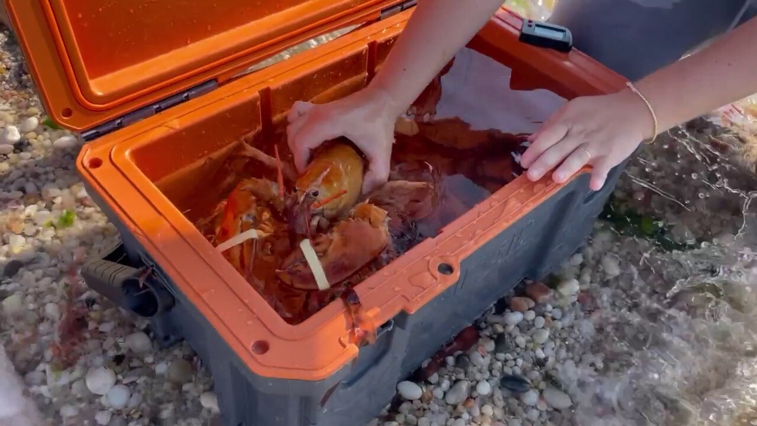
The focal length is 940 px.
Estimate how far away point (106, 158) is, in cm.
83.8
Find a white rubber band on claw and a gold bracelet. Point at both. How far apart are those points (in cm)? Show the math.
White rubber band on claw: at (314, 264), depth ~ 82.7 cm
Gold bracelet: at (648, 106), depth ~ 88.6 cm
Gap across the image ~ 34.5 cm
Depth gap = 88.6 - 82.7 = 5.9 cm
Straight-line distance = sqrt(gap across the image**2 + depth gap**2) = sqrt(34.5**2 + 5.9**2) = 35.0 cm
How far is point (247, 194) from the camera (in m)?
0.904
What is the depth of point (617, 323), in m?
1.020
